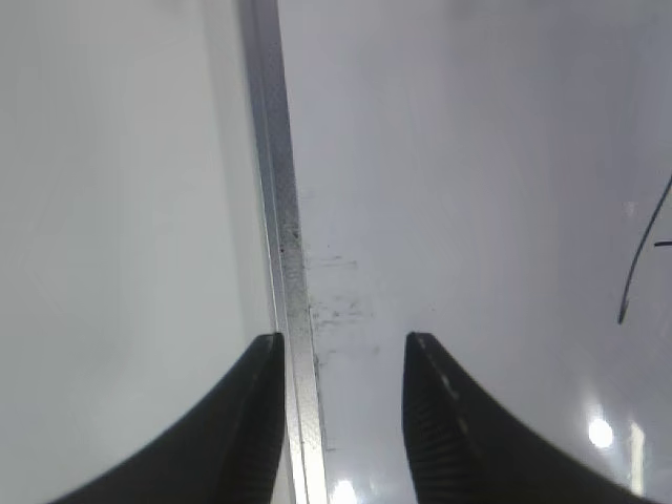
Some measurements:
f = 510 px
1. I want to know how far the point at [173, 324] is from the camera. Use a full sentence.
As far as I can tell, the point at [173, 324] is 9.9 inches from the camera.
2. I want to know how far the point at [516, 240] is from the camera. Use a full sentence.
As far as I can tell, the point at [516, 240] is 10.7 inches from the camera.
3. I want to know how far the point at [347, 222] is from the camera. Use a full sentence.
As far as I can tell, the point at [347, 222] is 10.1 inches from the camera.
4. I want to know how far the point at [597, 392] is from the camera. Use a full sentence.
As far as I can tell, the point at [597, 392] is 11.6 inches from the camera.
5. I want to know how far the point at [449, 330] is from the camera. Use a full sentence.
As far as I can tell, the point at [449, 330] is 10.8 inches from the camera.
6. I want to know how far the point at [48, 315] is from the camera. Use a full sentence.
As far as I can tell, the point at [48, 315] is 9.5 inches from the camera.
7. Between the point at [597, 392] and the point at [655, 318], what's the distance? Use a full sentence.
The point at [655, 318] lies at a distance from the point at [597, 392] of about 2.1 inches.
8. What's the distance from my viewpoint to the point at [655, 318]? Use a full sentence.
The point at [655, 318] has a depth from the camera of 11.6 inches.
